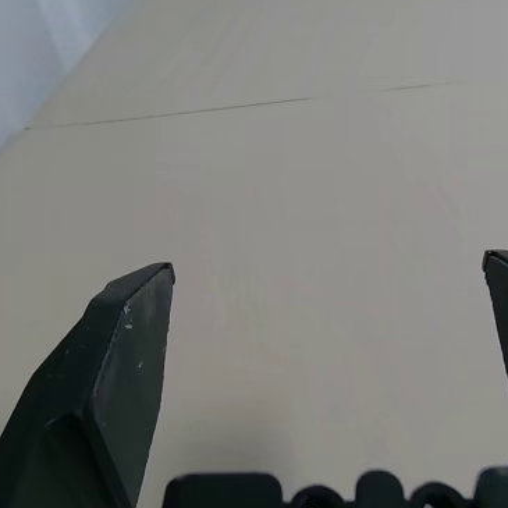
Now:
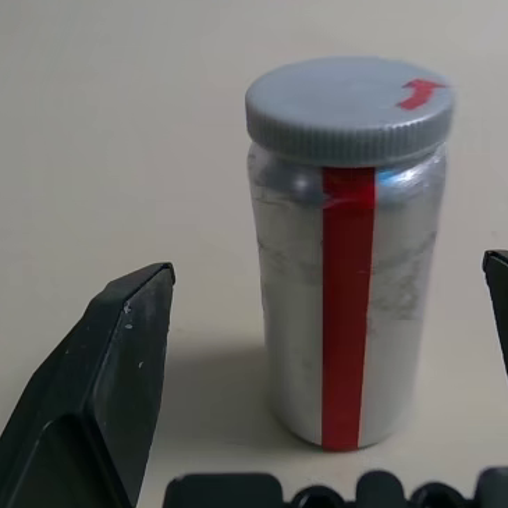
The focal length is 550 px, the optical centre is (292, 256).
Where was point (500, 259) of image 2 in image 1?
on the gripper
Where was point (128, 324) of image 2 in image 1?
on the gripper
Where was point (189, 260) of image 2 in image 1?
out of view
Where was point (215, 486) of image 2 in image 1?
on the gripper
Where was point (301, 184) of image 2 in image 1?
out of view
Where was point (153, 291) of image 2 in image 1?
on the gripper
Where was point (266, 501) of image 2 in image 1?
on the gripper
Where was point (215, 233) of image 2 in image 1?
out of view
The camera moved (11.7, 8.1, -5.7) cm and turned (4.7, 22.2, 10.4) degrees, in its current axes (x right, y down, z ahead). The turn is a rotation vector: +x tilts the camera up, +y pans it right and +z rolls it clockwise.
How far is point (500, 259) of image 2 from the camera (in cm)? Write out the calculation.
Match in image 1: it moves with the camera, so can't triangulate
Depth: about 12.0 cm
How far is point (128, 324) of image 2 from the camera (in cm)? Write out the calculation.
Match in image 1: it moves with the camera, so can't triangulate
Depth: about 10.0 cm
